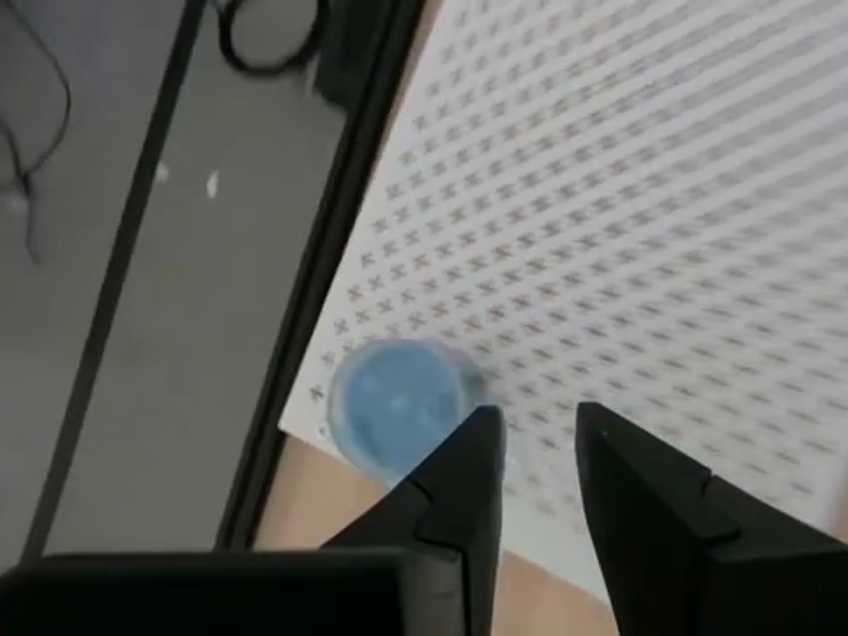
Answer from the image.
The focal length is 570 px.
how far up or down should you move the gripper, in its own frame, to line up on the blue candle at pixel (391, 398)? down 39 millimetres
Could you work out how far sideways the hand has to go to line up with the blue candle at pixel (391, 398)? left 42 millimetres
